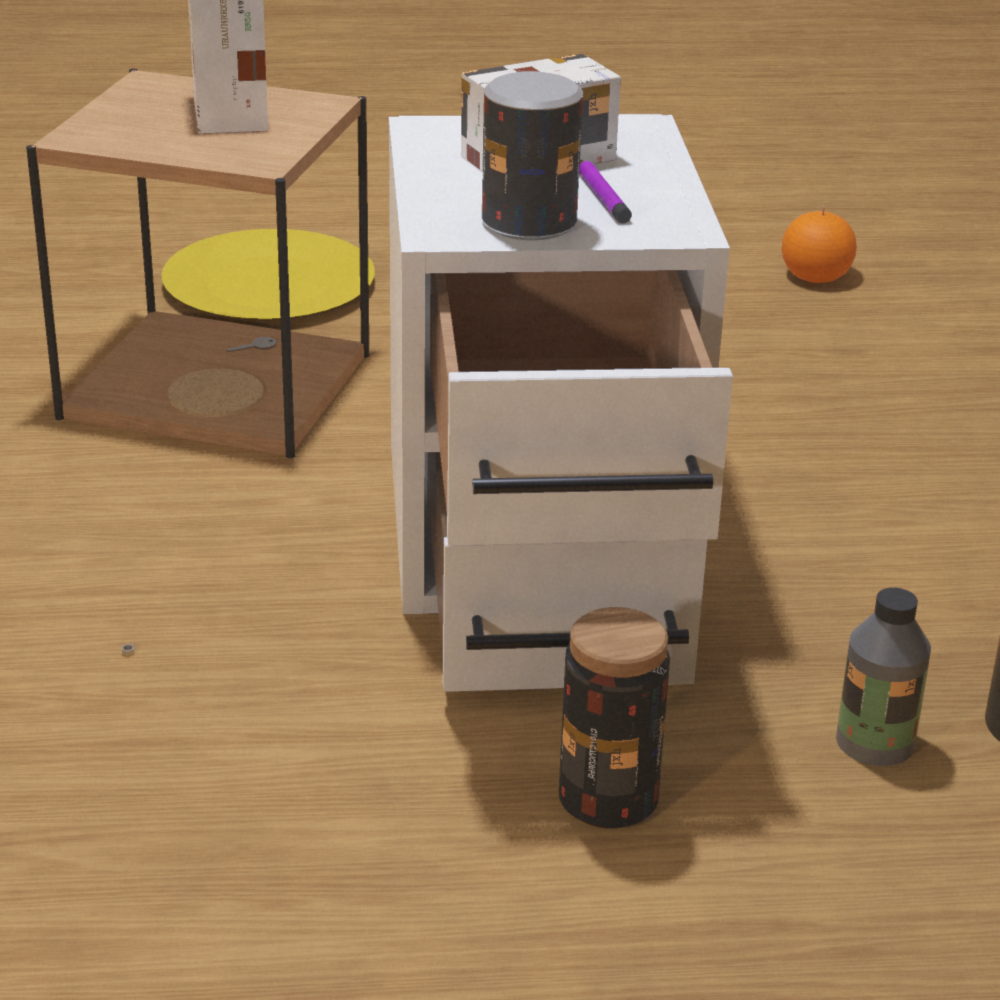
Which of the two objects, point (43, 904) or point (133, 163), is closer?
point (43, 904)

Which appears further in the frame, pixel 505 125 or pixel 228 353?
pixel 228 353

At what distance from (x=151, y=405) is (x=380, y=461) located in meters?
0.237

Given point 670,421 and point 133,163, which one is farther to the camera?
point 133,163

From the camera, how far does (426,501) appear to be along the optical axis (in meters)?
1.776

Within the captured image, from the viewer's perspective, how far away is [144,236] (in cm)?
204.9

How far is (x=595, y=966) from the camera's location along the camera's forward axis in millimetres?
1312

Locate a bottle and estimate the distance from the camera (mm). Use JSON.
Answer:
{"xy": [884, 682], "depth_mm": 1459}

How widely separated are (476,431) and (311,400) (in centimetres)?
58.6

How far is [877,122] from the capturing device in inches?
105.16

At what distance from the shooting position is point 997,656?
151.6cm

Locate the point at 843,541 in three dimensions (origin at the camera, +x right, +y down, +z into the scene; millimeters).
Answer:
(306, 37, 1768)

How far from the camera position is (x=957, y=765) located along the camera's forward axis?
1501 mm

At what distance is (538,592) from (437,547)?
0.152 meters

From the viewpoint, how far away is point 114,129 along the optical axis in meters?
1.823

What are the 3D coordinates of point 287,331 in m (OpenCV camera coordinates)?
(-0.193, -0.153, 1.802)

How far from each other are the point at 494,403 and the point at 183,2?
1.881 metres

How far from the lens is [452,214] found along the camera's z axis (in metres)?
1.548

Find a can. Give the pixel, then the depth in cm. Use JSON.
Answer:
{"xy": [531, 155], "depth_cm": 146.9}
